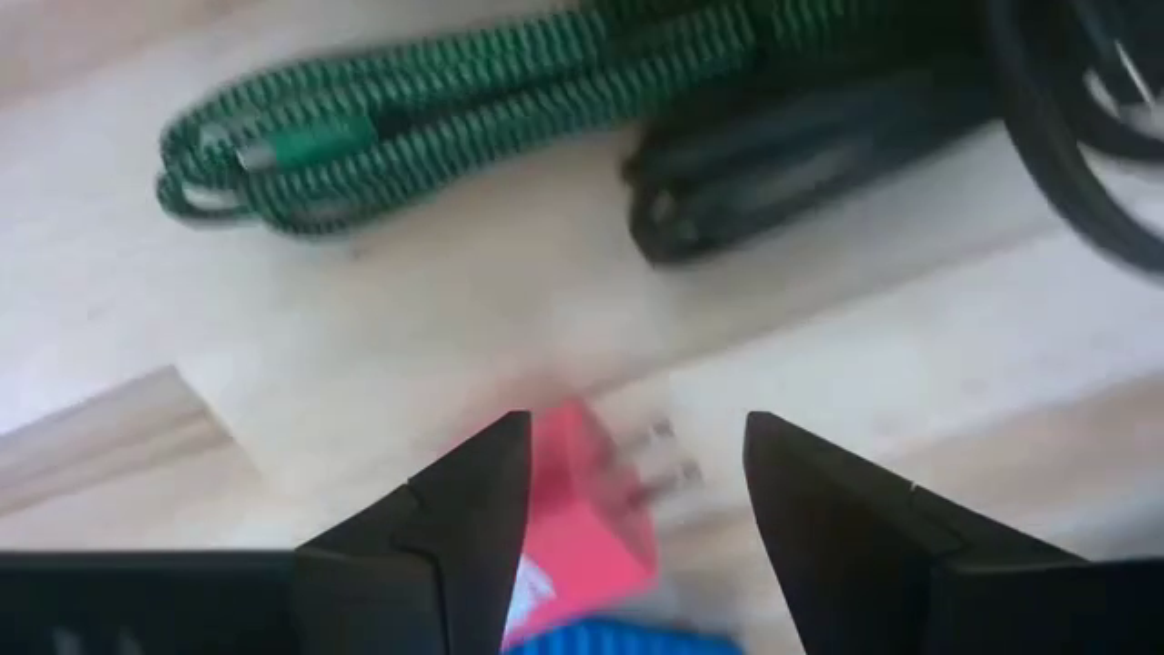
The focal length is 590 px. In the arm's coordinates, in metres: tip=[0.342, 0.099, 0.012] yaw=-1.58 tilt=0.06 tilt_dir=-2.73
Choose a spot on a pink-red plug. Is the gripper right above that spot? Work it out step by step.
Pink-red plug: at (586, 519)
Spot straight below the gripper: (628, 372)
Gap right in the picture ~ -0.010 m
Gap up in the picture ~ -0.014 m
Picture right, in the arm's axes = (cos(yaw), sin(yaw)) = (cos(-1.58), sin(-1.58)) = (-0.009, -1.000)
Picture up, in the arm's axes = (-sin(yaw), cos(yaw)) = (1.000, -0.009)
Move = gap right * picture right + gap up * picture up = -0.010 * (-0.009, -1.000) + (-0.014) * (1.000, -0.009) = (-0.014, 0.010) m
Target = tip + move = (0.342, 0.099) + (-0.014, 0.010) = (0.328, 0.109) m
Length of the move = sqrt((-0.014)**2 + 0.010**2) = 0.017 m
Lined up (within 0.02 m)? 0.017 < 0.02, so yes
